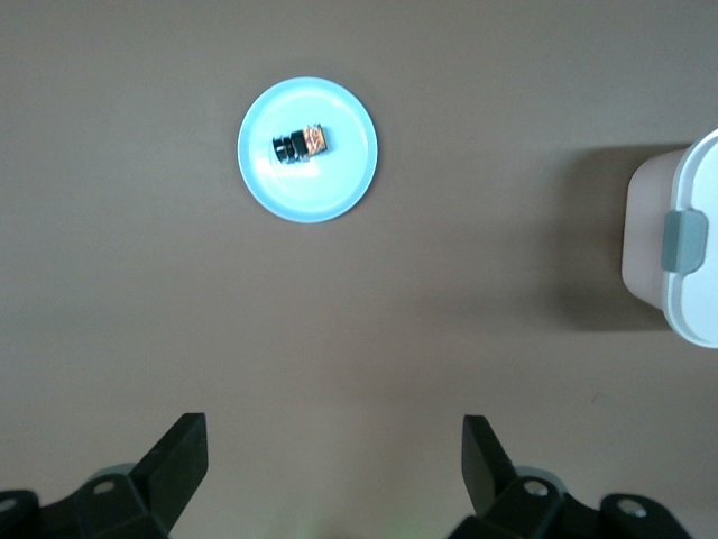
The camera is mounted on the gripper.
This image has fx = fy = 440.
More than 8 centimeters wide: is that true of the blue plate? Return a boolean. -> True
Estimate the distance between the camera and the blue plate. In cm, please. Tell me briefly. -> 59.2 centimeters.
